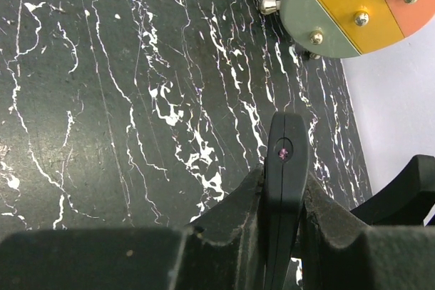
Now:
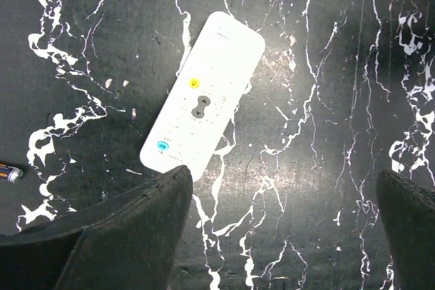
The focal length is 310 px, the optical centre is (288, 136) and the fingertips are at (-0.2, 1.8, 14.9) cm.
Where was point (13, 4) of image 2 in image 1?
out of view
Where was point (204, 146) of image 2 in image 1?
out of view
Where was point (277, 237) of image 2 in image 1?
out of view
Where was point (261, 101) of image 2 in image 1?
out of view
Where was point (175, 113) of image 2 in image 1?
out of view
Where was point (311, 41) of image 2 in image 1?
[34, 142]
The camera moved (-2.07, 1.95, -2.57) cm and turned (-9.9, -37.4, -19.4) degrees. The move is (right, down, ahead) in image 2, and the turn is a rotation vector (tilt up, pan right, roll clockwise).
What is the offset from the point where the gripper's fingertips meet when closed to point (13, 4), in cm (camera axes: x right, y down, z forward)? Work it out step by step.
Same point in image 1: out of view, so can't triangulate
Depth ≈ 20.7 cm
Right of the camera ≈ -18.6 cm
Down from the camera ≈ -8.9 cm
From the fingertips = (right, down, depth) - fingertips = (-18.6, -8.9, 20.7) - (-0.2, 1.8, 14.9) = (-18.4, -10.7, 5.8) cm
Between the fingers? no
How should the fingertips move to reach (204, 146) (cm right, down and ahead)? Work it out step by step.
Same point in image 1: out of view, so can't triangulate
Depth ≈ 24.3 cm
Right of the camera = (x - centre x) × depth / focal length = (204 - 288) × 24.3 / 310 = -6.6 cm
Down from the camera = (y - centre y) × depth / focal length = (146 - 136) × 24.3 / 310 = 0.8 cm
From the fingertips = (right, down, depth) - fingertips = (-6.6, 0.8, 24.3) - (-0.2, 1.8, 14.9) = (-6.4, -1.0, 9.4) cm
Between the fingers? no
